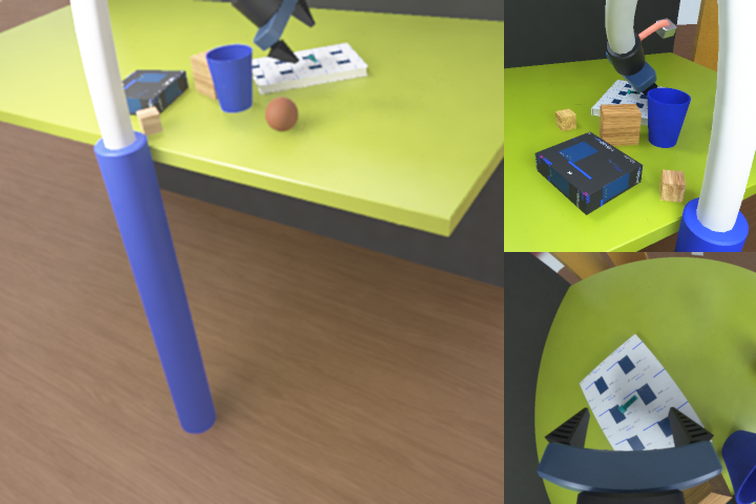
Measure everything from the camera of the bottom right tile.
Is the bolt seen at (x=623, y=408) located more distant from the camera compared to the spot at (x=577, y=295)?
no
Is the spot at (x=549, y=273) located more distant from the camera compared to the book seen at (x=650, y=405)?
yes
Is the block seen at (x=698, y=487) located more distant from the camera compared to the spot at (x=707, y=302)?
no
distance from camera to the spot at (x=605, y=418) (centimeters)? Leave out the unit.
19.0
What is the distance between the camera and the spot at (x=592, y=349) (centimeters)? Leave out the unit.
24.3
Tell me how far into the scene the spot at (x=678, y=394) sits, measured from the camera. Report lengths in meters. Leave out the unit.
0.154
